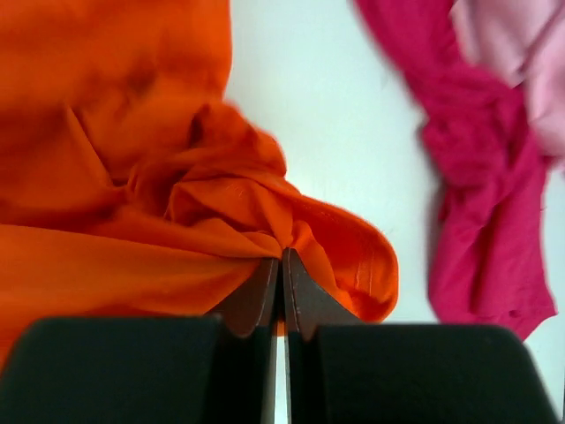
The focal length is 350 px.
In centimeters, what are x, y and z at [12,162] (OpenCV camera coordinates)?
(-17.3, -3.4, 21.8)

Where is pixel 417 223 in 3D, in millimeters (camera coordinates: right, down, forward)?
(136, 7, 349)

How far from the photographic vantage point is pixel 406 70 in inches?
12.60

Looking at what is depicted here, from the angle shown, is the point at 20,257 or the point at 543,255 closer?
the point at 20,257

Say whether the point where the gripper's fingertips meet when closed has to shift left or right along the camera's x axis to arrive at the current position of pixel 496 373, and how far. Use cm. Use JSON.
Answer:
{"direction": "right", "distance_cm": 2.0}

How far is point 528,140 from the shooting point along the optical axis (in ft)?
1.057

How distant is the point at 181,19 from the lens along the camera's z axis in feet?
0.791

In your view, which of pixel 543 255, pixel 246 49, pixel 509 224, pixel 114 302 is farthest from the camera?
pixel 543 255

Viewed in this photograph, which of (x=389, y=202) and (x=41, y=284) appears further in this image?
(x=389, y=202)

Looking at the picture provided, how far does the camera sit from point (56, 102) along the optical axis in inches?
8.73

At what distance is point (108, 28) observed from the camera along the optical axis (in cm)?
22.7

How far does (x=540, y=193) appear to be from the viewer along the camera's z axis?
1.163 ft

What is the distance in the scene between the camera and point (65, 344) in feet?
0.106

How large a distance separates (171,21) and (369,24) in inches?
7.05

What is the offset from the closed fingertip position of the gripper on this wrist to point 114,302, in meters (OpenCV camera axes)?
(-0.074, 0.021, 0.004)

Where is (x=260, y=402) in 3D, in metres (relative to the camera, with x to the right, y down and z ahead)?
(-0.004, 0.035, 0.065)

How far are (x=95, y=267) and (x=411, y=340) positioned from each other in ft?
0.532

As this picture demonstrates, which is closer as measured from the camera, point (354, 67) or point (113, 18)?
point (113, 18)

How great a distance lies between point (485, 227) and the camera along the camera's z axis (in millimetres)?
355

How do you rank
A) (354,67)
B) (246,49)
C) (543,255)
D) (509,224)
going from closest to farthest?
(246,49), (354,67), (509,224), (543,255)

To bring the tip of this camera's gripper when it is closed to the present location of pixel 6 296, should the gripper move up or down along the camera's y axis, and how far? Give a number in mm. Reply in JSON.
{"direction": "down", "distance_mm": 20}

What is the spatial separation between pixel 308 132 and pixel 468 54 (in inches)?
7.43

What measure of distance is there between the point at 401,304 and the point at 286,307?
0.969 feet

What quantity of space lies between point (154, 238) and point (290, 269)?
88mm

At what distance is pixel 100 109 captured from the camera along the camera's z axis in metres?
0.228

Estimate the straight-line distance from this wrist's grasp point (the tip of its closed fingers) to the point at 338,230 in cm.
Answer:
3.8

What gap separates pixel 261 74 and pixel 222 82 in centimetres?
4.0
